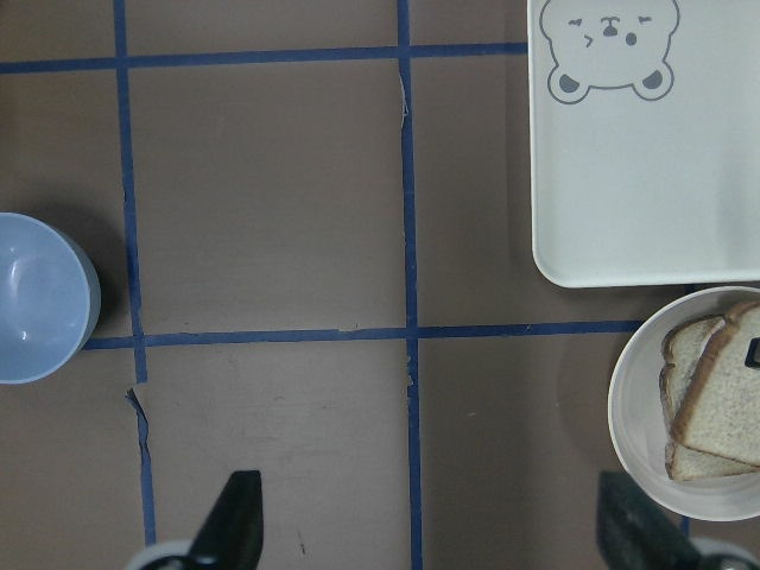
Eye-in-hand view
(1) How big is the sideways gap from the hand to the bread at (716, 422), and which way? Answer in centimetres. Positive means left.
Solution: -26.4
(2) How far is the plate at (634, 409) from the end effector fingertips? Answer in centimetres.
Solution: 38.1
(3) How far should the end effector advance along its axis to be level with the bread at (716, 422)? Answer in centimetres.
Solution: 28.7
